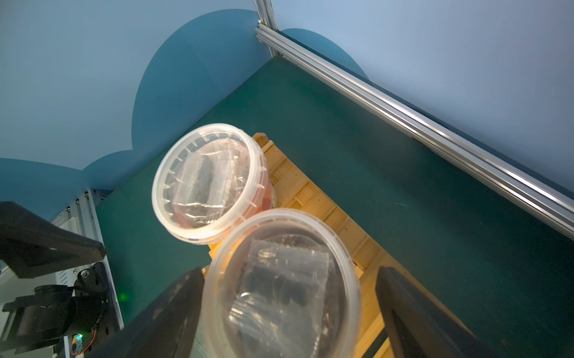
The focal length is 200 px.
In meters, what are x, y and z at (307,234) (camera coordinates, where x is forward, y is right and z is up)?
(0.092, 0.009, -0.029)

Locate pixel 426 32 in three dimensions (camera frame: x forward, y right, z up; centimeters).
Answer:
(31.8, 21.9, 19.9)

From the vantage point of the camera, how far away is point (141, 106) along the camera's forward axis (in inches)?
21.92

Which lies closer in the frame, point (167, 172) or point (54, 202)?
point (167, 172)

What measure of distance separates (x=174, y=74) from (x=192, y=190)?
0.57m

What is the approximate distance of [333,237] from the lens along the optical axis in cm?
8.8

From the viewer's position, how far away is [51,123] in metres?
0.47

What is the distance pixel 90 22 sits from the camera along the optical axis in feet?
1.35

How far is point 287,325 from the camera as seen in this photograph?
8.0cm

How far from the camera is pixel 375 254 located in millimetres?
140

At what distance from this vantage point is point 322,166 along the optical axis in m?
0.48

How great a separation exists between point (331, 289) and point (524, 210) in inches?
19.31

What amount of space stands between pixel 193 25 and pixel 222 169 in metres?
0.57

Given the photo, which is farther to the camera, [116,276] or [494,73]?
[116,276]

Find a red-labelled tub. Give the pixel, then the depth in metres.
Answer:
(211, 183), 0.117 metres

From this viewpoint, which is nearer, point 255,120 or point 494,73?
point 494,73

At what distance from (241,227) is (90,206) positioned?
0.74 metres

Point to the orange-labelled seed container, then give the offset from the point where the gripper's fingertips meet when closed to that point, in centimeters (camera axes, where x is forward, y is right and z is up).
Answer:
[283,285], offset (-0.9, -0.3, 0.3)

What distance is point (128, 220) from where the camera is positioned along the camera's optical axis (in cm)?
54.0
